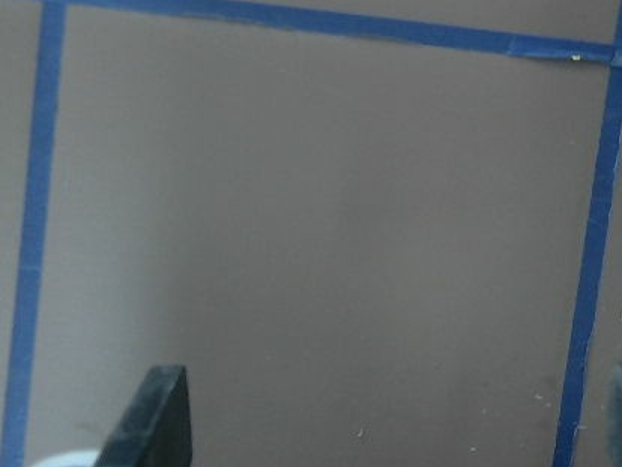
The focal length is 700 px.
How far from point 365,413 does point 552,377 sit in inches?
3.31

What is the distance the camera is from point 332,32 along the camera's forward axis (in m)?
0.293

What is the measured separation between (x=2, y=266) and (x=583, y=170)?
0.251 metres

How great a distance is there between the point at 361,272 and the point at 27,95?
0.157 metres

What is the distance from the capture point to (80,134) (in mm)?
297

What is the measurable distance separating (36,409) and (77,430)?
1.9 cm

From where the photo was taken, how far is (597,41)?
0.968ft

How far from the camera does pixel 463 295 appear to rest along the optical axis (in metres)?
0.305

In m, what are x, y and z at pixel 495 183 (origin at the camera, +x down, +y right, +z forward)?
(-0.021, 0.080, 0.301)

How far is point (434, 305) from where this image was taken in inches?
12.04

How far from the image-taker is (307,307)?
0.305 meters

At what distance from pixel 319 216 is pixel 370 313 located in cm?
4.7

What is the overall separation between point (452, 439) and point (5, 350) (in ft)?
0.642

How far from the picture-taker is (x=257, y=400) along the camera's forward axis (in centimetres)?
30.9

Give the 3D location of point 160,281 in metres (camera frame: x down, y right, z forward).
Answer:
(0.020, -0.064, 0.303)

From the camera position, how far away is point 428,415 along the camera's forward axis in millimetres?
310

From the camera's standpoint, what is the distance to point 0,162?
11.70 inches

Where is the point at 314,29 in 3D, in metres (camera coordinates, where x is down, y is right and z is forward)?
(-0.086, 0.002, 0.293)
